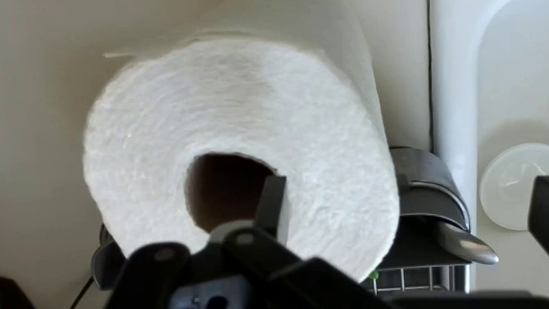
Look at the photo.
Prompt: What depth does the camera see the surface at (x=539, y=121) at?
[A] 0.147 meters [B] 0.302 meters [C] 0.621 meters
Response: C

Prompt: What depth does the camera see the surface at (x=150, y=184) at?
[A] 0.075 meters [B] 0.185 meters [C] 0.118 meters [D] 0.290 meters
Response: B

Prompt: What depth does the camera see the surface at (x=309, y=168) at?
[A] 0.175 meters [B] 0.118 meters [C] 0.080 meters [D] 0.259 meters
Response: A

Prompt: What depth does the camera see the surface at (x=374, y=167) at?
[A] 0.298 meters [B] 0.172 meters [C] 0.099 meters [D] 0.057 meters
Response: B

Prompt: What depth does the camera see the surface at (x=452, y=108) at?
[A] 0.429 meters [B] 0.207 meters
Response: A

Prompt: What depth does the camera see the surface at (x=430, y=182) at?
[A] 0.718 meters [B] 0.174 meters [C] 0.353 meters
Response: C

